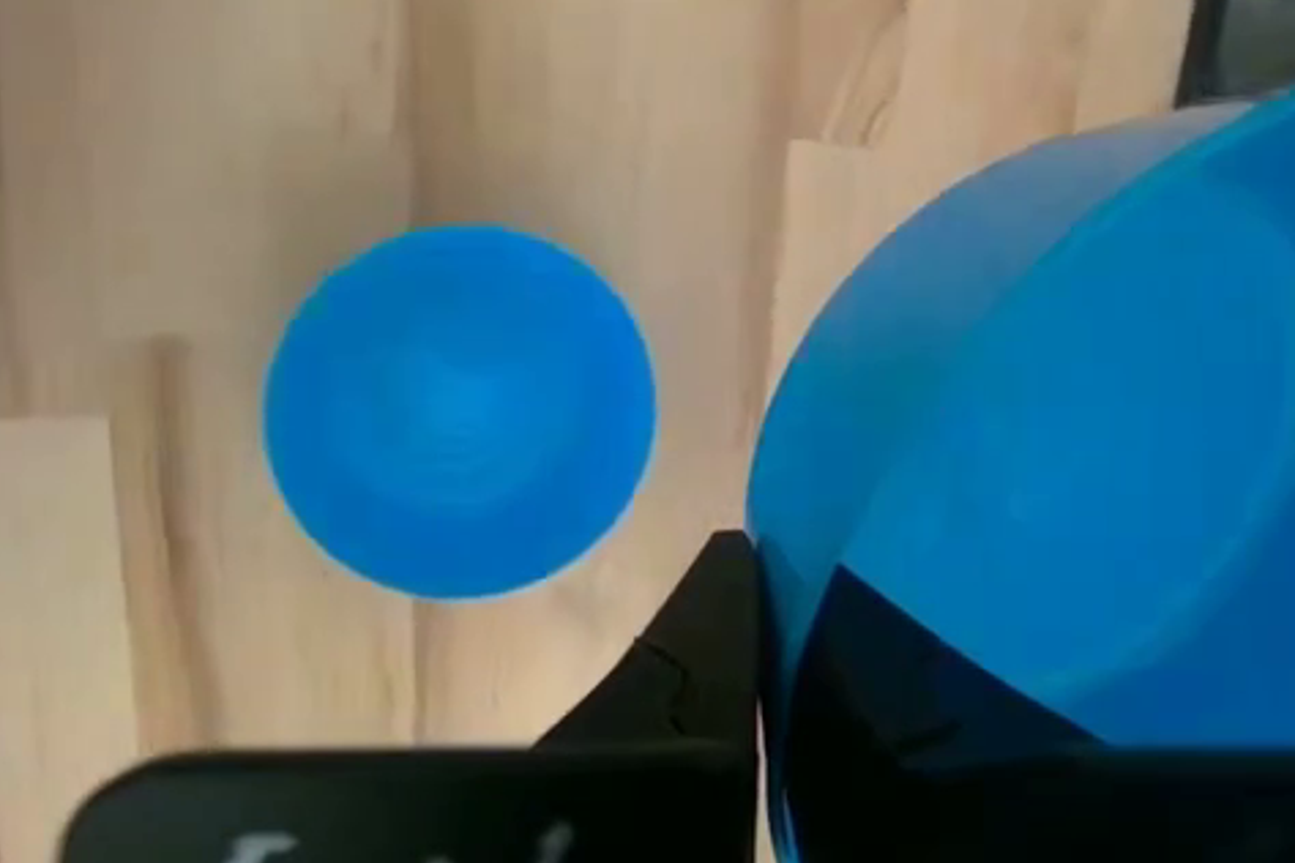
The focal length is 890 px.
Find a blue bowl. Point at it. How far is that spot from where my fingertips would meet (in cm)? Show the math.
Where the fingertips would meet: pixel (766, 581), depth ≈ 11.0 cm
Blue bowl: pixel (463, 372), depth ≈ 31.1 cm
Forward = object depth − fingertip depth = 31.1 − 11.0 = 20.1 cm
Right of the fingertips ≈ -8.8 cm
Down from the fingertips ≈ -3.8 cm
Straight-line distance = √(forward² + right² + down²) = √(20.1² + (-8.8)² + (-3.8)²) = 22.3 cm
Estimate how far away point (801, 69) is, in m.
0.33
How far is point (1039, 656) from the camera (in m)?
0.15
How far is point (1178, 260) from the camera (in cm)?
12.4
